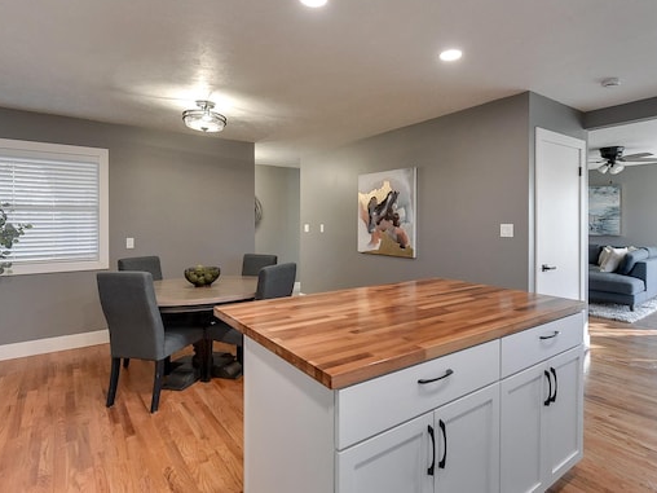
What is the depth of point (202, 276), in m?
3.193
